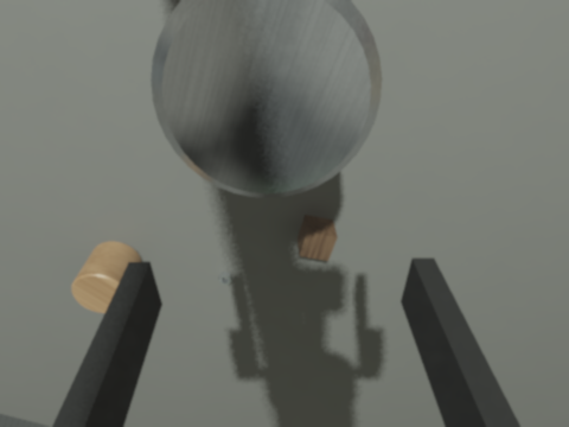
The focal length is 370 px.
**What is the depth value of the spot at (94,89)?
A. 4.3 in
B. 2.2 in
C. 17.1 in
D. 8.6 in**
D.

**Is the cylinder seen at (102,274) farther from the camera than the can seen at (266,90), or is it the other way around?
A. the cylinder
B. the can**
A.

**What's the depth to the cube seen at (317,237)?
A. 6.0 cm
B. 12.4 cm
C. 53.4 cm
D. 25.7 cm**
D.

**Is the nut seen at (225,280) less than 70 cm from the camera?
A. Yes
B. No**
A.

